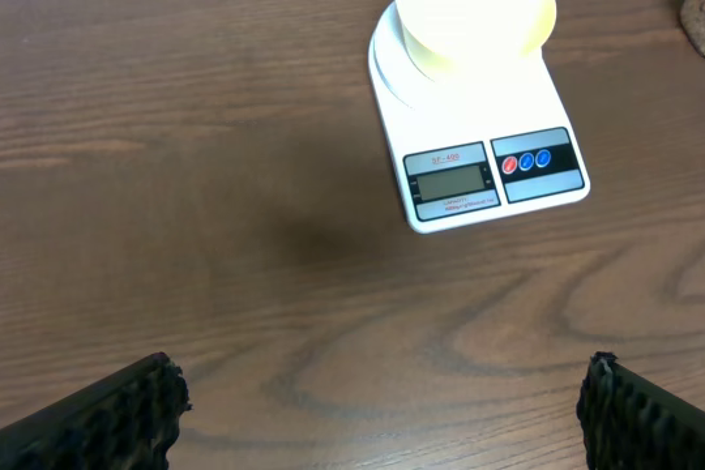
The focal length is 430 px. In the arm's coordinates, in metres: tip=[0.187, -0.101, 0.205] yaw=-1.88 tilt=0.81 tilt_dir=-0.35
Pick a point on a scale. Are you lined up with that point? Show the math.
Scale: pixel (479, 132)
Spot straight below the gripper: (368, 391)
Error right in the image: about 0.085 m
Error up in the image: about 0.198 m
Image right, in the arm's axes = (cos(yaw), sin(yaw)) = (cos(-1.88), sin(-1.88)) = (-0.304, -0.953)
Image up, in the arm's axes = (-sin(yaw), cos(yaw)) = (0.953, -0.304)
Move = error right * image right + error up * image up = 0.085 * (-0.304, -0.953) + 0.198 * (0.953, -0.304) = (0.163, -0.141) m
Goal = tip + move = (0.187, -0.101) + (0.163, -0.141) = (0.350, -0.242) m
Distance to move = sqrt(0.163^2 + (-0.141)^2) = 0.216 m
Lined up (within 0.02 m)? 0.216 >= 0.02, so no
